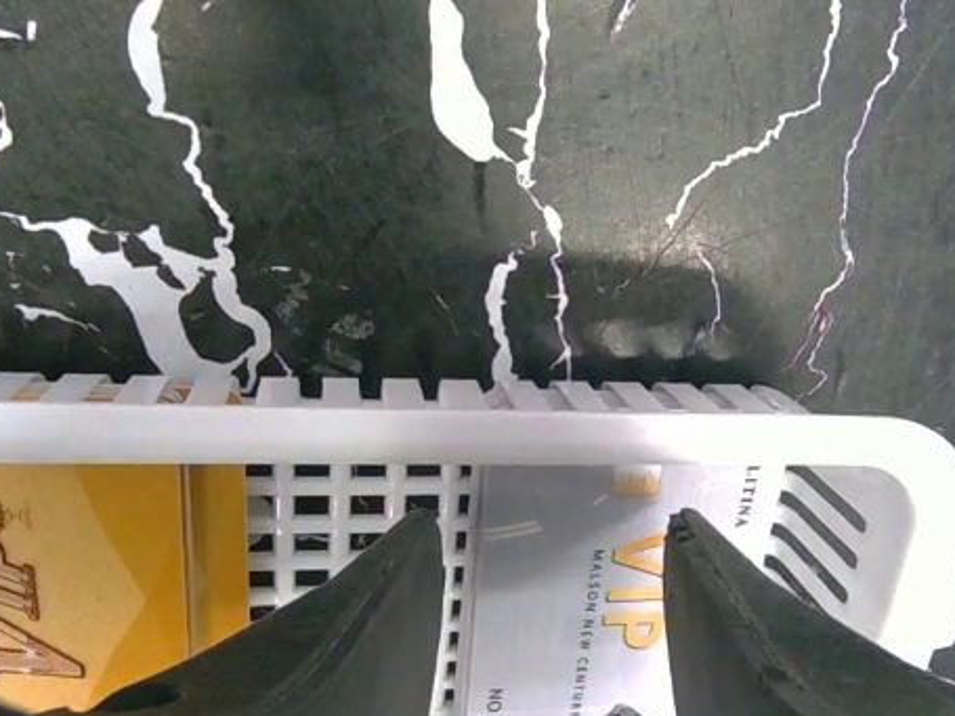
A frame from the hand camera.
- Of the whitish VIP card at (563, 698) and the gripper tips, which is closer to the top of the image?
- the gripper tips
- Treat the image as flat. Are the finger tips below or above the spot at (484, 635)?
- above
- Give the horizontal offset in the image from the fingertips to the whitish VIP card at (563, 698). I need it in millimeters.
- right by 2 mm
